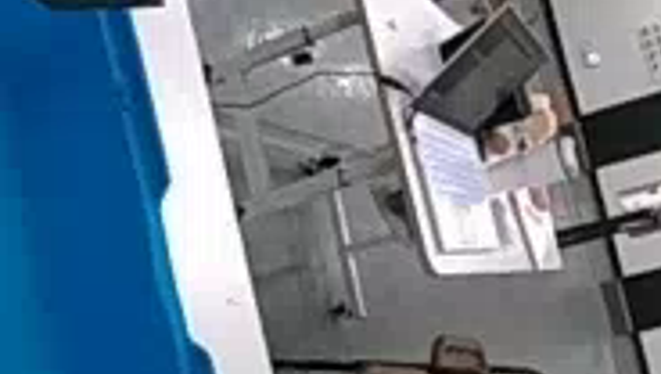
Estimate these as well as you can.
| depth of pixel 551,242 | 213.2 cm. |
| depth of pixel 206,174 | 59.8 cm. |
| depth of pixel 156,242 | 41.2 cm. |
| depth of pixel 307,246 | 247.2 cm. |
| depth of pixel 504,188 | 169.6 cm. |
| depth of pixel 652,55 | 785.9 cm. |
